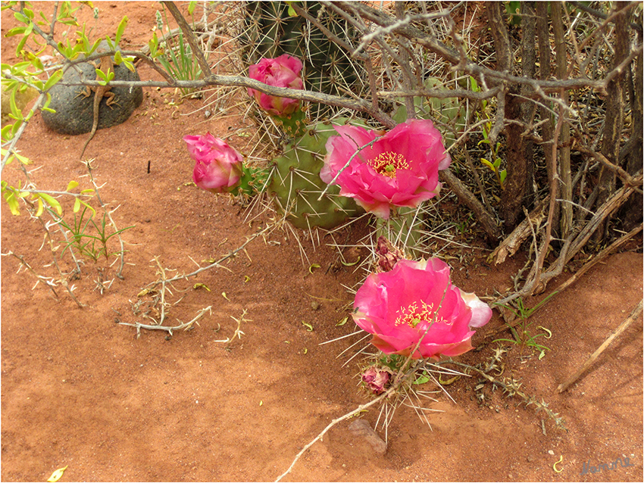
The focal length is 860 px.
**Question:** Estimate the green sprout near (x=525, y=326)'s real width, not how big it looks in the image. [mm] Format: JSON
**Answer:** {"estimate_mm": 43}

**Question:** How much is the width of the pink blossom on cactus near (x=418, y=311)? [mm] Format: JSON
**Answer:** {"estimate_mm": 74}

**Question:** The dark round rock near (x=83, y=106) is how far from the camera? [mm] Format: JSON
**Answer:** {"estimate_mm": 874}

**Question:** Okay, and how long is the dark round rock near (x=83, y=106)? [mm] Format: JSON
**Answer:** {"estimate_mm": 105}

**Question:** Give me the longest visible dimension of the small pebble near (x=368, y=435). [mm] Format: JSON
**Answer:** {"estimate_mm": 27}

